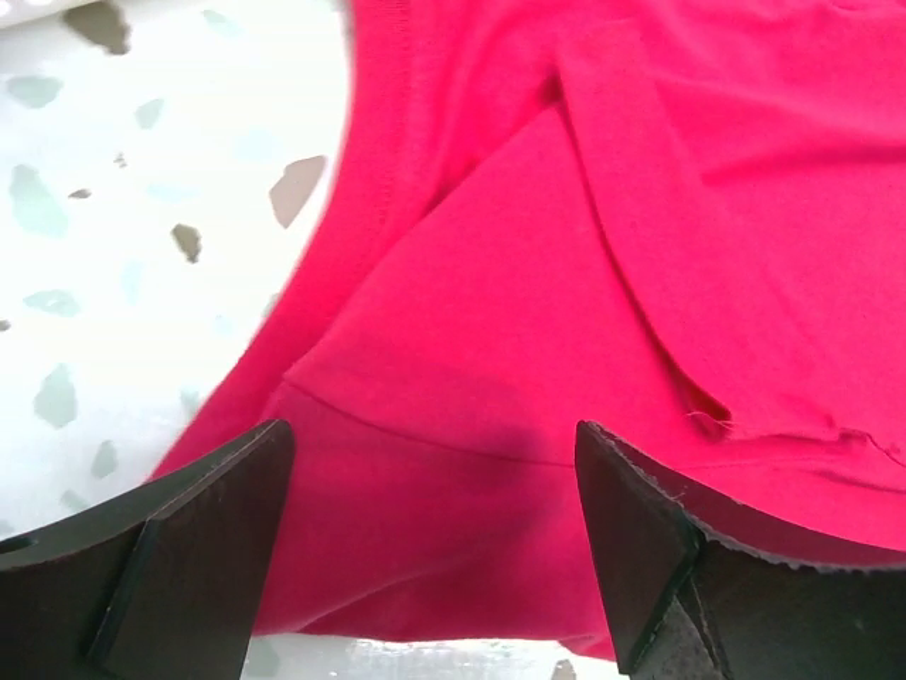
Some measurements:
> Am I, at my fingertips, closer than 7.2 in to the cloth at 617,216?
yes
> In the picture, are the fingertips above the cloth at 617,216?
no
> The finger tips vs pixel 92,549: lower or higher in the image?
higher
